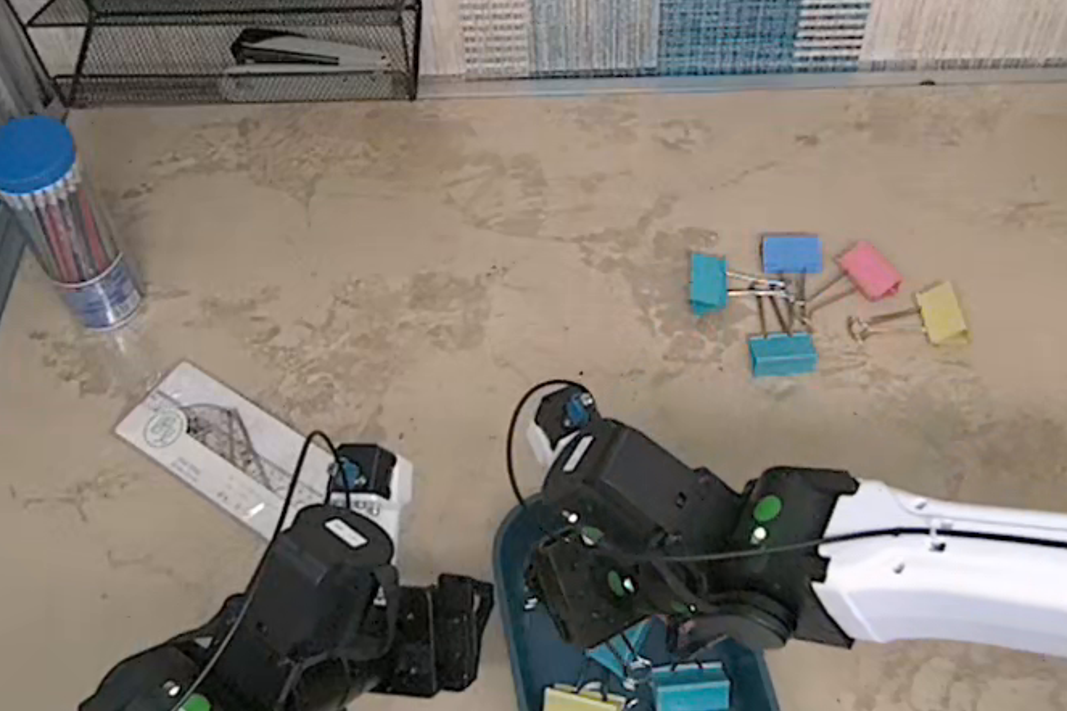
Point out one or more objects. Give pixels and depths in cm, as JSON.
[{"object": "white ruler package", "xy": [243, 452], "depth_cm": 97.5}, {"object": "teal binder clip", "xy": [766, 357], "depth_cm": 101.9}, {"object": "pencil tube blue lid", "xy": [29, 166], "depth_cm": 90.8}]
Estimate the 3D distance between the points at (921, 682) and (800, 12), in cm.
63.7
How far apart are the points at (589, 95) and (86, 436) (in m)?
0.57
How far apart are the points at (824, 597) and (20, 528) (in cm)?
66.7
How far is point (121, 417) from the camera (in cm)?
99.1
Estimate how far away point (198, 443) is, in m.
0.97
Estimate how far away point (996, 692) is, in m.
0.86
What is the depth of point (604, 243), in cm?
110.9
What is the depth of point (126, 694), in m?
0.58
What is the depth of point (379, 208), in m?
1.15
